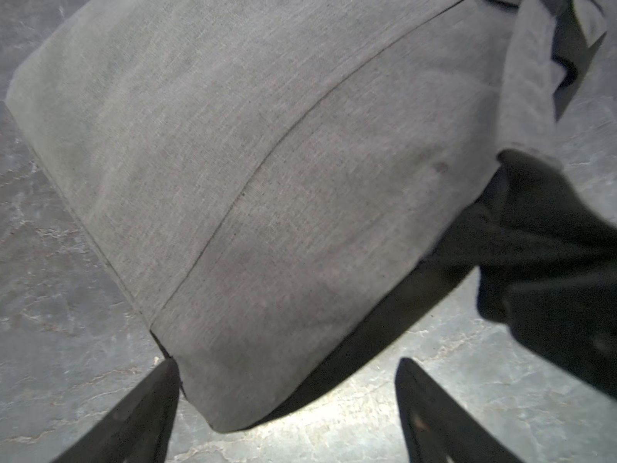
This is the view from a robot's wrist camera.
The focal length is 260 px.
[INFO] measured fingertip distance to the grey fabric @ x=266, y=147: 3.3 in
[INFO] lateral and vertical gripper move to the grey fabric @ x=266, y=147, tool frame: left: 0.2 in / up: 2.6 in
